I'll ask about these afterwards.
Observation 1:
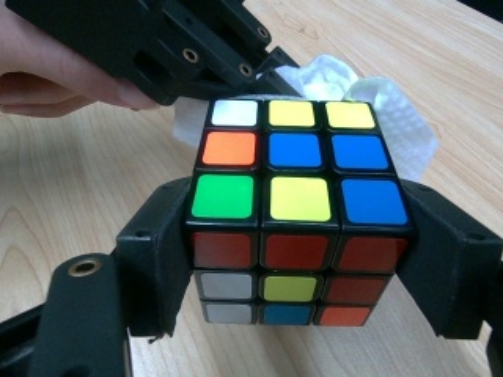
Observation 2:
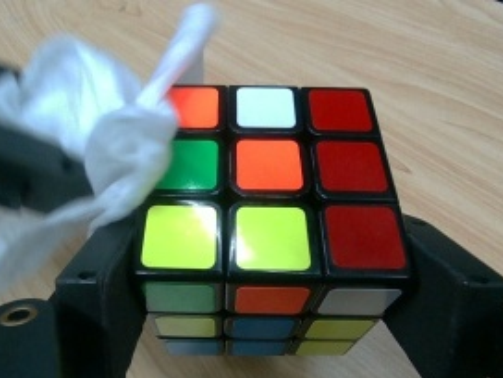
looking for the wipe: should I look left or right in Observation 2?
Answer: left
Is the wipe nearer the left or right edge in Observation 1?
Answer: right
